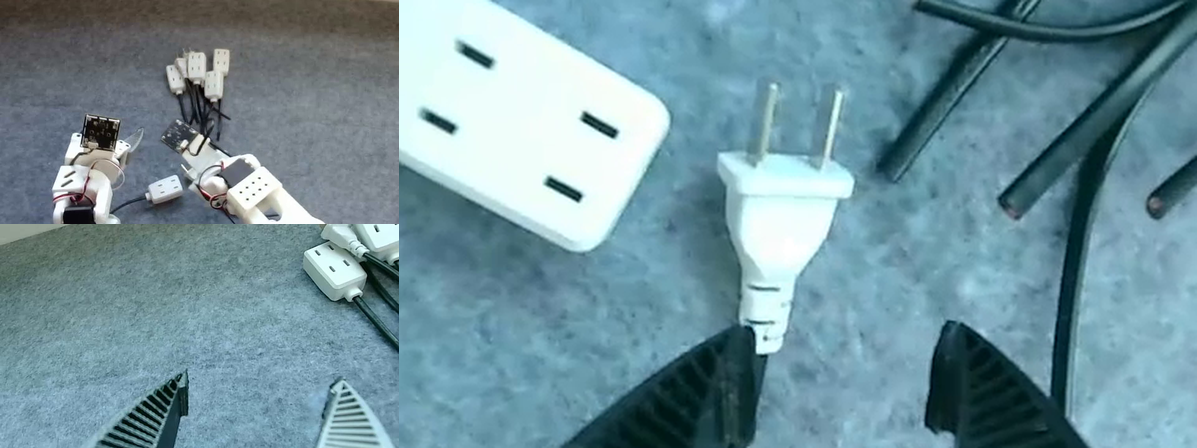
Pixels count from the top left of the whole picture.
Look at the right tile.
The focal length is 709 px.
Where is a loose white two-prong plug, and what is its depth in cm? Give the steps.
Pixel: (783, 211)
Edge pixels: (727, 224), (836, 211)
Apparent span = √((836 - 727)² + (224 - 211)²) = 110 px
Actual span ≈ 2.0 cm
Depth = focal length × actual span / apparent span = 709 × 2.0 / 110 = 12.9 cm
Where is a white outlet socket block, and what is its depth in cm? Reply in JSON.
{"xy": [489, 103], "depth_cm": 11.4}
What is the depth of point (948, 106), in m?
0.14
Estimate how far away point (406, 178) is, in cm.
13.3
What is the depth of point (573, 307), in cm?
14.0
